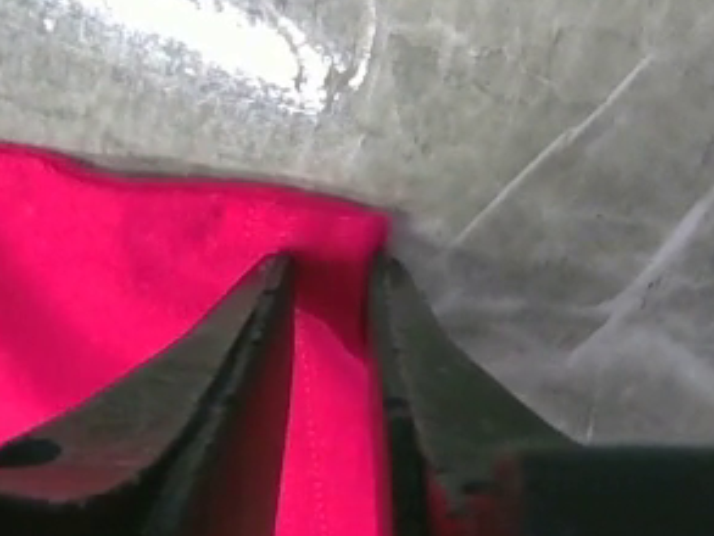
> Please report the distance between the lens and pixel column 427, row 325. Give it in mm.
approximately 113 mm
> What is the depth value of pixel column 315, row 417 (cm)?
approximately 16.5 cm
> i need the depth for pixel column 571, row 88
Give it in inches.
approximately 5.0 in
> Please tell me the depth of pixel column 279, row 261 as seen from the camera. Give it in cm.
approximately 14.6 cm
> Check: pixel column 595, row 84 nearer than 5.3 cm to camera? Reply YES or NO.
NO
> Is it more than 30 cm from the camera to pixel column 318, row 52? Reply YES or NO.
NO
